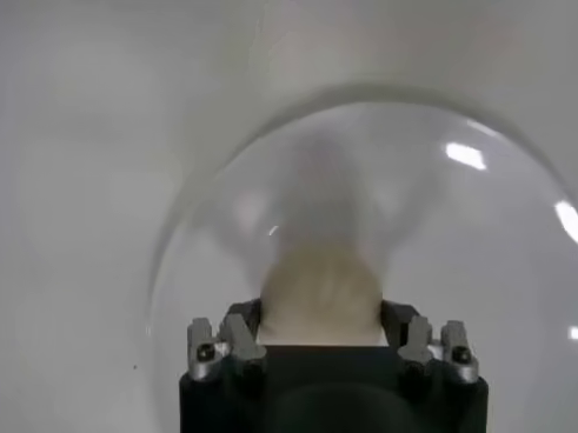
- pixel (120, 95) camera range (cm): 28
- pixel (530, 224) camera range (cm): 28
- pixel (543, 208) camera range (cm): 28
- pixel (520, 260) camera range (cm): 28
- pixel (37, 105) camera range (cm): 28
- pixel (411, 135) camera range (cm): 27
